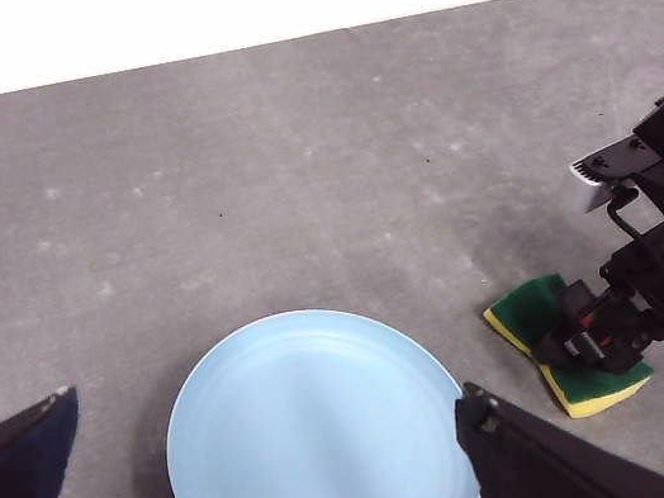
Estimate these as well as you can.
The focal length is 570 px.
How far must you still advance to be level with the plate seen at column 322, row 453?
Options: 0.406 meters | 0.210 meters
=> 0.210 meters
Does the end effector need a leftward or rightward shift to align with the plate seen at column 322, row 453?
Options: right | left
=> right
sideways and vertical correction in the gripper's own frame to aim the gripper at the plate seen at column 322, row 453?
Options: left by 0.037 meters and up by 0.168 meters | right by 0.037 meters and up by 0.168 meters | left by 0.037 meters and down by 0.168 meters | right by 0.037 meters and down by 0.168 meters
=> right by 0.037 meters and down by 0.168 meters
